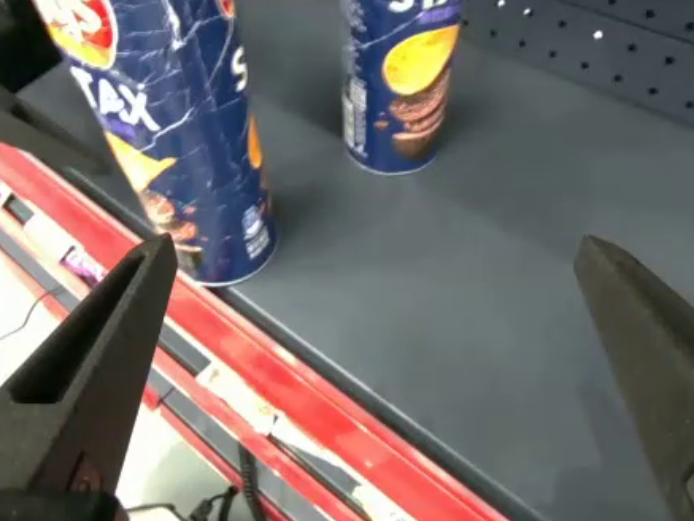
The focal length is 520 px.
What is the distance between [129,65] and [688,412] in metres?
0.173

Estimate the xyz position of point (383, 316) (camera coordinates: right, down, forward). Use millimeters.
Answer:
(19, 30, 274)

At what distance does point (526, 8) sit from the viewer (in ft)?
1.247

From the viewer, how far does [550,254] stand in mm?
295

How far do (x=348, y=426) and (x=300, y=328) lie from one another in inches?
2.17

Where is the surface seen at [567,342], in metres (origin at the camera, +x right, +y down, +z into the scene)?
(0.110, 0.041, 0.263)

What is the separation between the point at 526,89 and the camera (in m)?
0.383

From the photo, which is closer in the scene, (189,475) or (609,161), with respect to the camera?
(609,161)

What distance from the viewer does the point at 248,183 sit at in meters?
0.237

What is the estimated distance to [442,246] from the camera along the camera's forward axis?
301mm

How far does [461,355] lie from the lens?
0.260 m

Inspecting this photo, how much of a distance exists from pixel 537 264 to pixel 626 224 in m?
0.064

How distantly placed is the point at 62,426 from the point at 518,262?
0.262 metres

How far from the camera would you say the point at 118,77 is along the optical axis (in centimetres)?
17.1

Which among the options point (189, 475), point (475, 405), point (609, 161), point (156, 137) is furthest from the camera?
point (189, 475)

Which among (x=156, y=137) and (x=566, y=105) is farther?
(x=566, y=105)

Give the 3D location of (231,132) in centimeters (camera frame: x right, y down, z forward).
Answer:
(-4.6, -5.1, 20.7)

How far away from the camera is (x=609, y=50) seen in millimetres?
363

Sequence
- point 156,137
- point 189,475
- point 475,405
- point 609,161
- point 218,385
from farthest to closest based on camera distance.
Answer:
point 189,475 > point 218,385 > point 609,161 > point 475,405 > point 156,137

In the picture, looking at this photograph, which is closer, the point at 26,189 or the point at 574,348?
the point at 574,348

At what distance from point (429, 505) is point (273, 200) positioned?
7.66 inches

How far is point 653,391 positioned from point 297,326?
0.198 m

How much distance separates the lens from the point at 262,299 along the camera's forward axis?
11.11 inches
